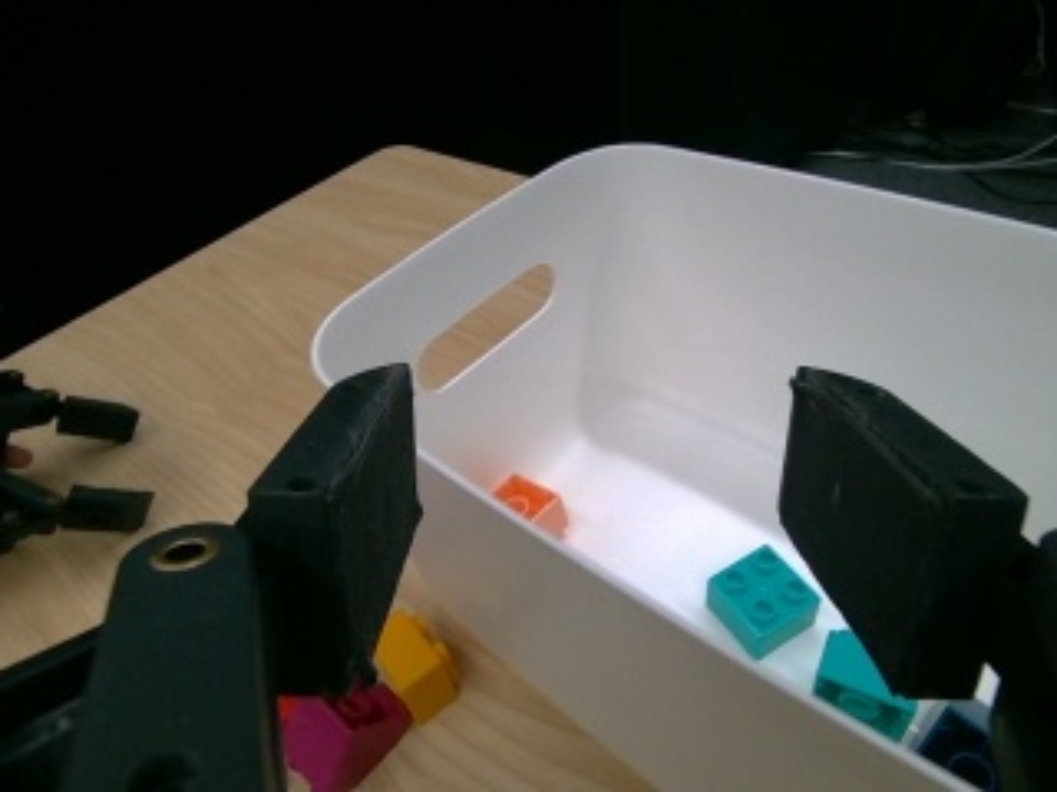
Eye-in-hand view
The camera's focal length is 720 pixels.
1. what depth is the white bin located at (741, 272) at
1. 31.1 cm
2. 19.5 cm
1
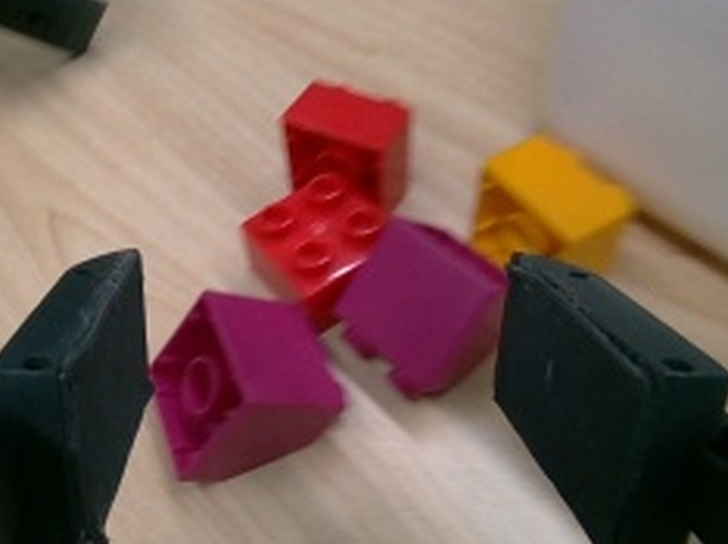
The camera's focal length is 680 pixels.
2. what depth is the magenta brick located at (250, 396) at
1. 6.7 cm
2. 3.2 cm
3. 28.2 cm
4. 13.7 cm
4
